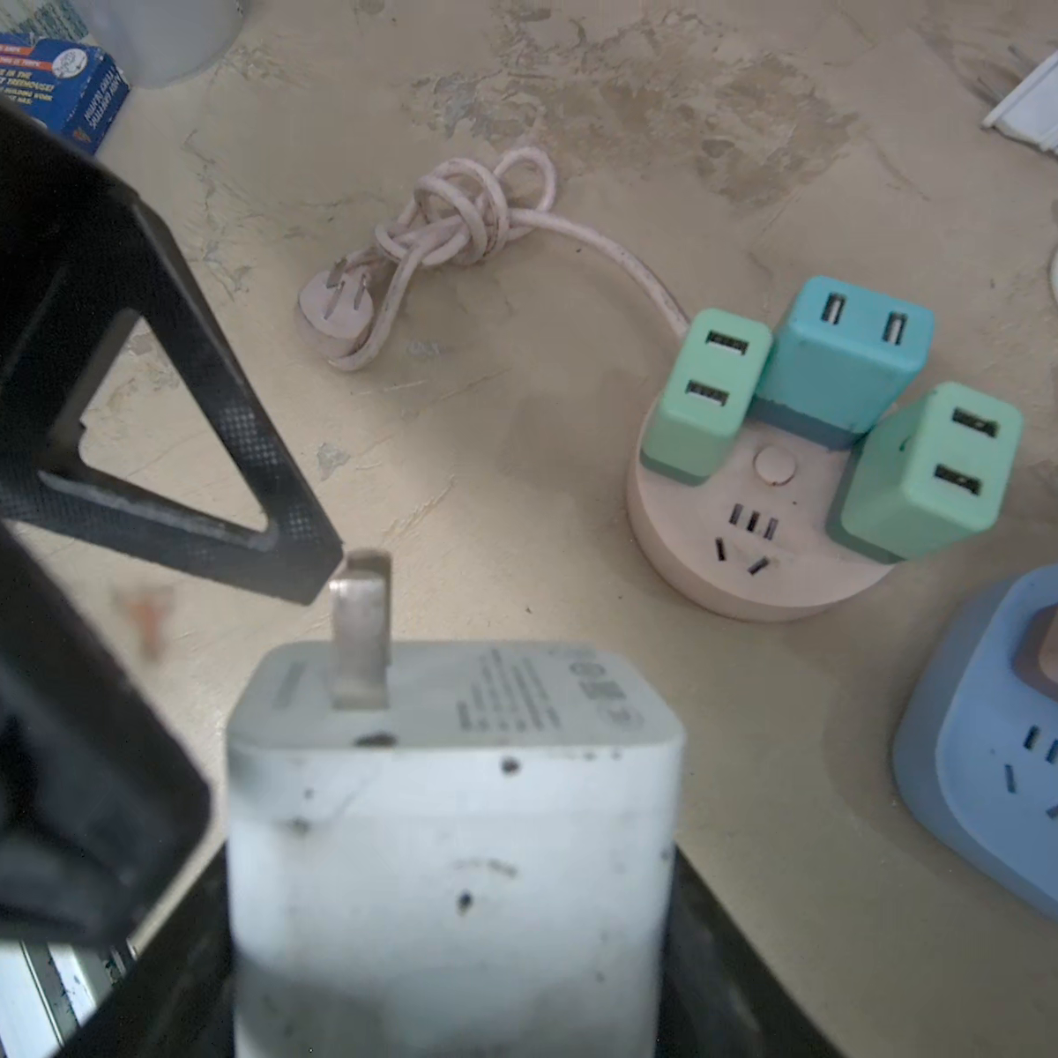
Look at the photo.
### Splitting the image down the middle, would the left piece hold more or less of the plug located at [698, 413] than the right piece?
less

### The blue block located at [852, 343] would linger in the frame longest under a pan in which direction, left or right?
right

